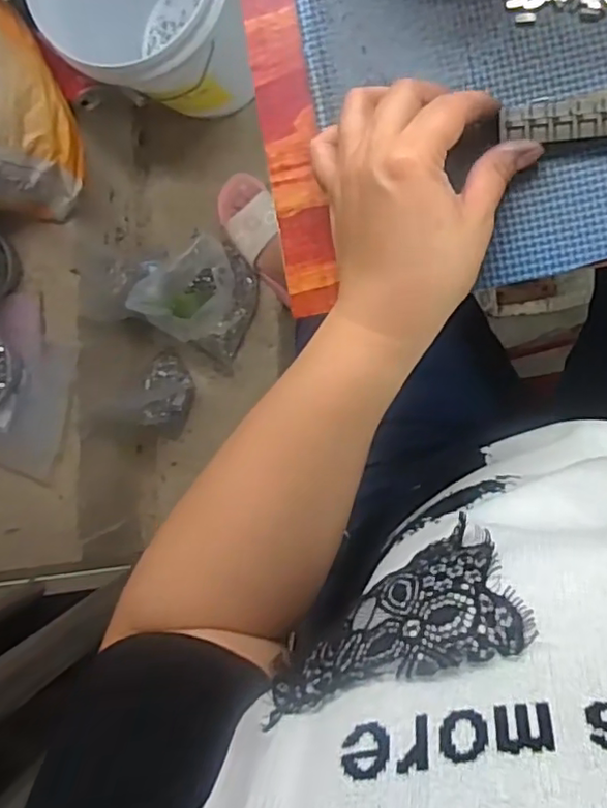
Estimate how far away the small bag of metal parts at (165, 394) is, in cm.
100.3
